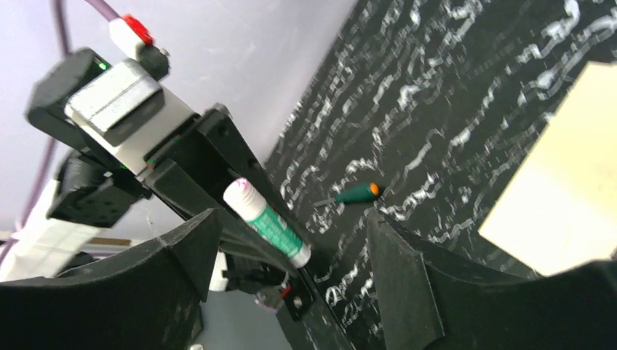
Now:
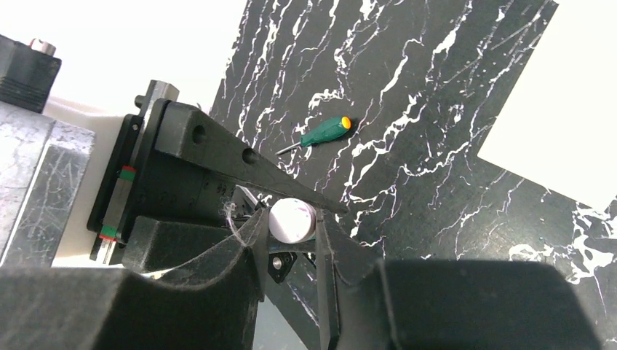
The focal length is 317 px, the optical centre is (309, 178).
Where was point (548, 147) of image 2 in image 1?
[536, 235]
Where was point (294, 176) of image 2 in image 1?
[326, 227]
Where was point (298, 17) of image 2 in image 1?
[348, 99]
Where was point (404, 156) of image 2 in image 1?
[419, 224]
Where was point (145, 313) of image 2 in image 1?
on the gripper
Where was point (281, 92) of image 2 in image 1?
[327, 156]
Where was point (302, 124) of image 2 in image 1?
[338, 183]
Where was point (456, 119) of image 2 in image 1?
[464, 200]
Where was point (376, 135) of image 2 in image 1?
[397, 202]
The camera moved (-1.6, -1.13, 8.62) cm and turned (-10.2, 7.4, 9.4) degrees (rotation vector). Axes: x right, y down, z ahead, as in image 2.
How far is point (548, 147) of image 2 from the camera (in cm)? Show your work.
In image 1: (536, 235)
Lens distortion: small
Without the rotation = (536, 235) rotated by (10.2, -7.4, -9.4) degrees = (479, 145)
Disparity in x = 479 − 548 = -69 px
Pixels from centre = 479 − 309 = 170 px
Depth = (focal length × move right − pixels from centre × move ahead) ÷ disparity = (317 × (-1.6) − 170 × 8.62) ÷ (-69) = (-507.2 − 1465.4) ÷ (-69) = -1972.6 ÷ (-69) = 28.6 cm
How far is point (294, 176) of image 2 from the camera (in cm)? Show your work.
In image 1: (326, 227)
Lens distortion: small
Without the rotation = (326, 227) rotated by (10.2, -7.4, -9.4) degrees = (288, 170)
Disparity in x = 288 − 294 = -6 px, too small to triangulate
Depth ≈ 50.9 cm
